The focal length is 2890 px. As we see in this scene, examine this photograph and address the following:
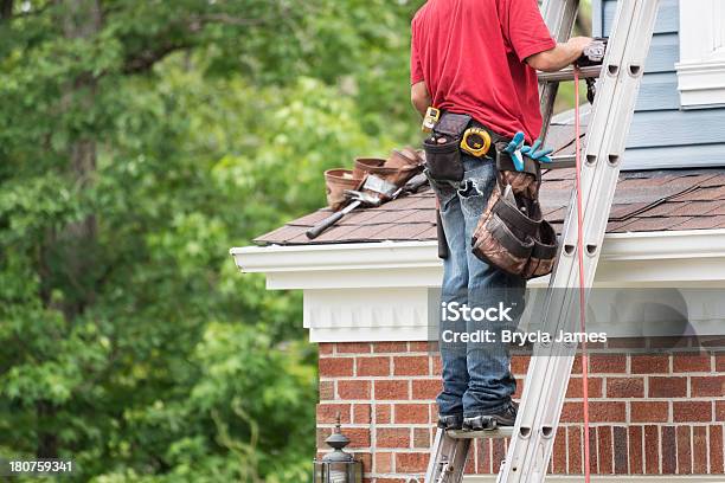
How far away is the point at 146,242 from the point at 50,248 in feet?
3.79

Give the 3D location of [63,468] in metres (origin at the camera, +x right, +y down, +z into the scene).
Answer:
(-2.73, 2.07, 26.33)

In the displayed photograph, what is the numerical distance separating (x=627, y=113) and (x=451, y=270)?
36.4 inches

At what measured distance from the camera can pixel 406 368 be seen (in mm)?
12750

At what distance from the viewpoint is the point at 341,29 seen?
29.4 m

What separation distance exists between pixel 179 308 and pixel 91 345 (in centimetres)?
220

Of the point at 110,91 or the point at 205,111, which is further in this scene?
the point at 205,111

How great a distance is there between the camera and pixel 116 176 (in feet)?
87.6

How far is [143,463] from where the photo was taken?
2770 cm

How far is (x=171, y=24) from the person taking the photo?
28562 mm

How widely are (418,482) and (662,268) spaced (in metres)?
1.92

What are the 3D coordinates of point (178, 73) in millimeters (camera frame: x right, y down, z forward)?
(-2280, -2074, 35750)

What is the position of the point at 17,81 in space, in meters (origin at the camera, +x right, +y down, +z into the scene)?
(-3.13, -1.46, 26.20)

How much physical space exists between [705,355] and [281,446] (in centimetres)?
1698

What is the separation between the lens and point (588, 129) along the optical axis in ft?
34.0

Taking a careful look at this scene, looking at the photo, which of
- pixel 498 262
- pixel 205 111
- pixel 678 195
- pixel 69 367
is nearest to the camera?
pixel 498 262

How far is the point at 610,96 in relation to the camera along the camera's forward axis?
33.6 ft

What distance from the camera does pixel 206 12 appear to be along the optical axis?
1136 inches

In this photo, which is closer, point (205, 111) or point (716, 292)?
point (716, 292)

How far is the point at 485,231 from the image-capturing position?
9.90m

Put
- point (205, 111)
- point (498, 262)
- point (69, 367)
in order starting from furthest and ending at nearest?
point (205, 111) → point (69, 367) → point (498, 262)

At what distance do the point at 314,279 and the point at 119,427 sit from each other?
15215mm

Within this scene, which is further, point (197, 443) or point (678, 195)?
point (197, 443)
